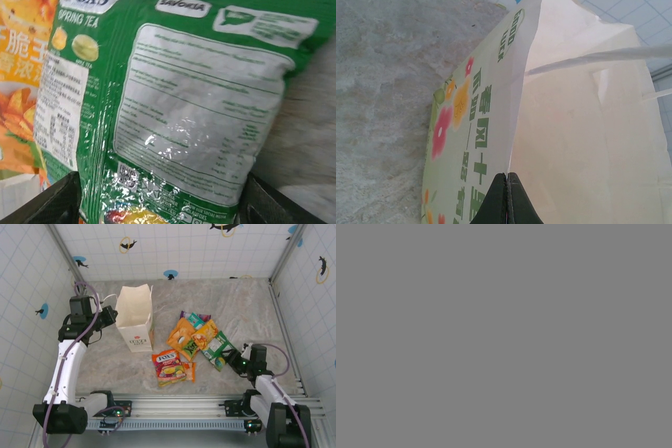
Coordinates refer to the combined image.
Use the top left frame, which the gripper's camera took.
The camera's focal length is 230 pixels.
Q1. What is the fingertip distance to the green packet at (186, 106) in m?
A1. 0.038 m.

